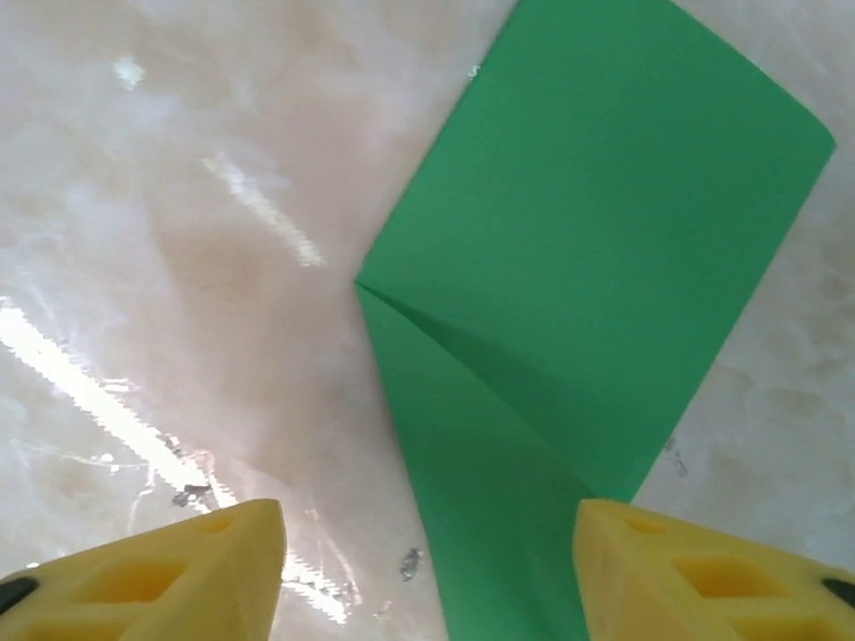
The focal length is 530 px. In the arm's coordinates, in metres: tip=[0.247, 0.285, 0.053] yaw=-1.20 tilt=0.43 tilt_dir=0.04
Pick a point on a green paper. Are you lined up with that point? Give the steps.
Green paper: pixel (563, 270)
Spot straight below the gripper: (405, 454)
Error right in the image ~ 0.043 m
Error up in the image ~ 0.048 m
Image right, in the arm's axes = (cos(yaw), sin(yaw)) = (cos(-1.20), sin(-1.20)) = (0.362, -0.932)
Image up, in the arm's axes = (-sin(yaw), cos(yaw)) = (0.932, 0.362)
Move = error right * image right + error up * image up = 0.043 * (0.362, -0.932) + 0.048 * (0.932, 0.362) = (0.060, -0.023) m
New position = tip + move = (0.247, 0.285) + (0.060, -0.023) = (0.307, 0.262) m
Length of the move = sqrt(0.060**2 + (-0.023)**2) = 0.064 m
Lined up (within 0.02 m)? 0.064 >= 0.02, so no
